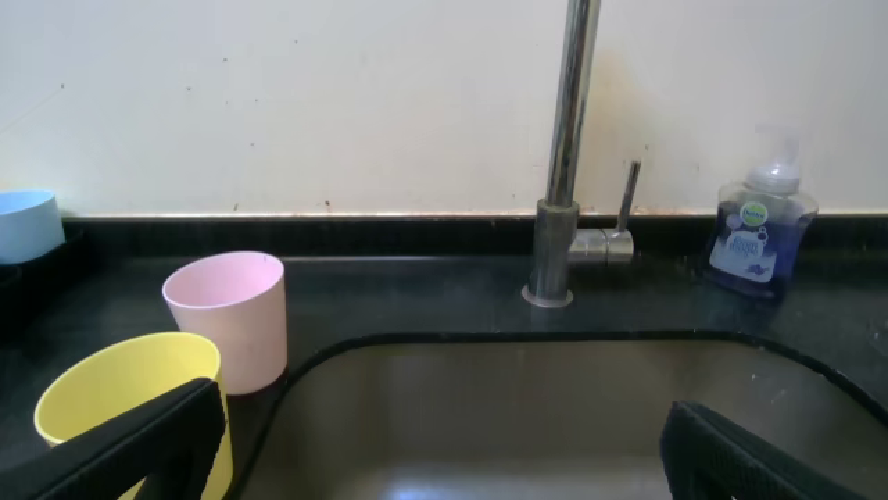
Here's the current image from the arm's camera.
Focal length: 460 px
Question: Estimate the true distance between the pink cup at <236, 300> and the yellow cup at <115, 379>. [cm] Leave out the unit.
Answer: 10.0

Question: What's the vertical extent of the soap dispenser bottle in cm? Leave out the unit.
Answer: 11.8

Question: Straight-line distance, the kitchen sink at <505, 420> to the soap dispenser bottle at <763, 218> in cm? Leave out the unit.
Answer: 30.6

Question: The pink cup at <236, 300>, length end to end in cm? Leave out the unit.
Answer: 9.6

